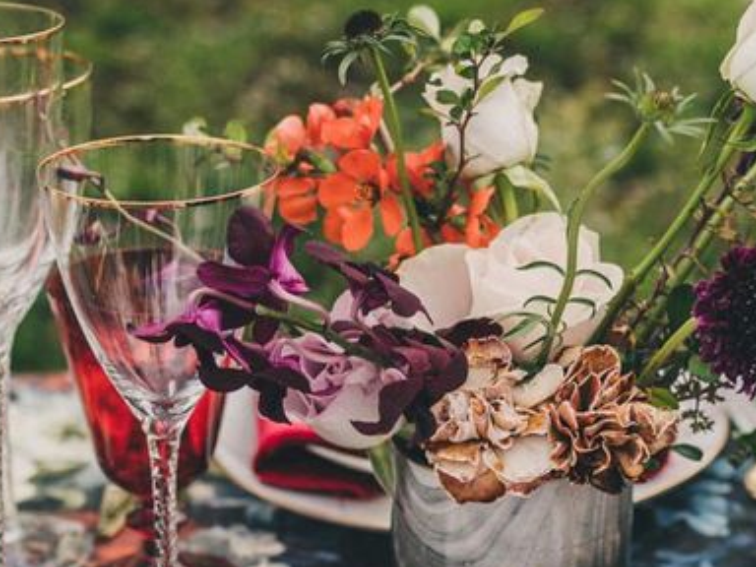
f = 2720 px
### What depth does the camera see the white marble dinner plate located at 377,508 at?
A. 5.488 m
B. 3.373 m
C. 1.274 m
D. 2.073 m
C

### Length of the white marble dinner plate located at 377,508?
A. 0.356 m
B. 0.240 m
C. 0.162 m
B

